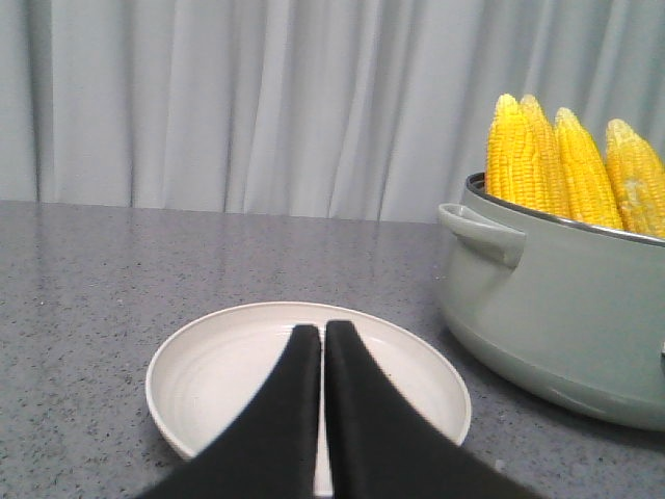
How far are you from the corn at (589,189)? Measure from the fingertips. Use centimetres. A rough figure will do.
=> ~42 cm
How far are you from the white plate at (206,371)? Measure from the fingertips. Use centimetres. A rough figure will do.
=> ~24 cm
